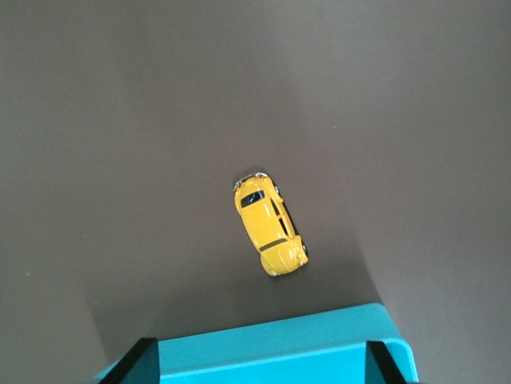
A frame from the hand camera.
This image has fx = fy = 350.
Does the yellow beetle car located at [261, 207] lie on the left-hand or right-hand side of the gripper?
left
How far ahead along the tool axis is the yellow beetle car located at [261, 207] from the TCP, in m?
0.191 meters
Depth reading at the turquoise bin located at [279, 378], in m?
0.409 meters
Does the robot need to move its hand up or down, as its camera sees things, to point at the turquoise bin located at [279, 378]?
down
